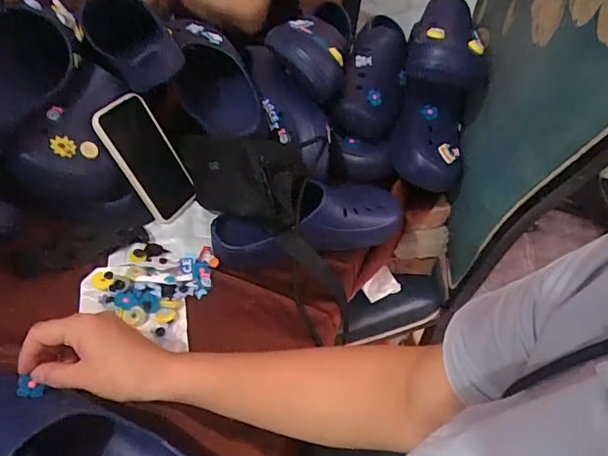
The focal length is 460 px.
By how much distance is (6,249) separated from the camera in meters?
0.548

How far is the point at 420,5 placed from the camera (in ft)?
5.666

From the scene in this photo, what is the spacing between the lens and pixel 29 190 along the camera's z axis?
1.795ft

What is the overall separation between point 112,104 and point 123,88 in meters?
0.030

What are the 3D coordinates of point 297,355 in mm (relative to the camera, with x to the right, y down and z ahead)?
(-6, 117, 421)

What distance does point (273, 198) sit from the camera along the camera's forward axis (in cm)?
57.8

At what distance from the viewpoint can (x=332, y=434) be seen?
40.6 cm

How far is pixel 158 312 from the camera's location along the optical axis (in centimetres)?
53.0

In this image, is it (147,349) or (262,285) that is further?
(262,285)

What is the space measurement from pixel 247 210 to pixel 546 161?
0.379 metres

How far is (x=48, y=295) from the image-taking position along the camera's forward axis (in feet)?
1.747

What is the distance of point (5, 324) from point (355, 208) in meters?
0.435

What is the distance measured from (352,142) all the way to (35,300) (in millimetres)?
490

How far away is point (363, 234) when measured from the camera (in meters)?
0.621

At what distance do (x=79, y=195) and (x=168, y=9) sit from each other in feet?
1.644

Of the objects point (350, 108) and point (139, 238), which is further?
point (350, 108)

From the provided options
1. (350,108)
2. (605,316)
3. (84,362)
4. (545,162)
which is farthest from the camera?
(350,108)

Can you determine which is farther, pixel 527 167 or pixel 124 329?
pixel 527 167

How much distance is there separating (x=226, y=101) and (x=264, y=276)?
26.2cm

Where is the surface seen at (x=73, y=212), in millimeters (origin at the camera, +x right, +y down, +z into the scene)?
(-291, -20, 579)

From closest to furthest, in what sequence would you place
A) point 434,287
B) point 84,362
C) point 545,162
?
point 84,362 < point 545,162 < point 434,287

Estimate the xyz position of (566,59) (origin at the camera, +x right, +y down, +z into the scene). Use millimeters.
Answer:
(301, -193, 522)

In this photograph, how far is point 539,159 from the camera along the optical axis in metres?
0.577
